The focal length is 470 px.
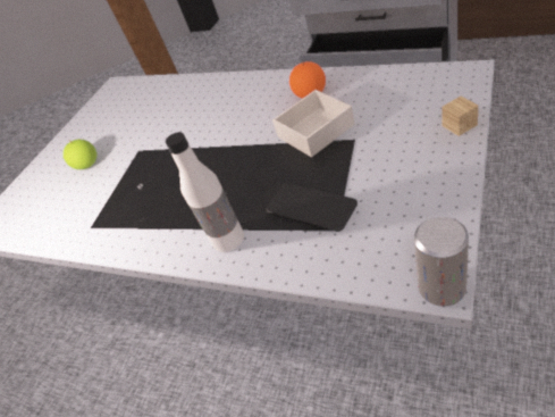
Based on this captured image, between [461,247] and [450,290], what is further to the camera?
[450,290]

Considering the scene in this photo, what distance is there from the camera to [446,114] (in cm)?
87.5

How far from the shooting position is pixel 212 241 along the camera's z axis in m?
0.815

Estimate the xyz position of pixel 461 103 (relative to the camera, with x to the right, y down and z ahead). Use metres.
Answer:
(0.341, -0.194, 0.867)

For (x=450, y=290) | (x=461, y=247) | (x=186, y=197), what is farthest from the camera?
(x=186, y=197)

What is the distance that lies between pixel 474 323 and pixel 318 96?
0.770 m

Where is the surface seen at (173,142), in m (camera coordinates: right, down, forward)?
(-0.149, -0.094, 0.683)

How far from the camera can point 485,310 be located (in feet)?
4.267

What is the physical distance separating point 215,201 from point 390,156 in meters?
0.353

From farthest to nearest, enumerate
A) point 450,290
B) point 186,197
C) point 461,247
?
point 186,197
point 450,290
point 461,247

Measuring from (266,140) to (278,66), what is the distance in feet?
5.331

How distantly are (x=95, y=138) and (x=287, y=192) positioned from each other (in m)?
0.607

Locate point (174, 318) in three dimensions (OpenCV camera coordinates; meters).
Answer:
(-0.342, 0.365, 1.571)

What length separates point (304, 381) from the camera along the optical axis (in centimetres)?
130.3

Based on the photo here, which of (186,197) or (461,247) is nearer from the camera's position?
(461,247)

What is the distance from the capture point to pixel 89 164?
1.107m

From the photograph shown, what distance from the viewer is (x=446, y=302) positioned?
0.640 meters

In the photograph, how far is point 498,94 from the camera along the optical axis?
6.263ft

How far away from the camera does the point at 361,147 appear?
92.8 centimetres

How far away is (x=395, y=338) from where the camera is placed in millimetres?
1317

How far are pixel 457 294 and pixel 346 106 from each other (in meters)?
0.470

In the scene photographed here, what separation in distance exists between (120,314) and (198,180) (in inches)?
43.06
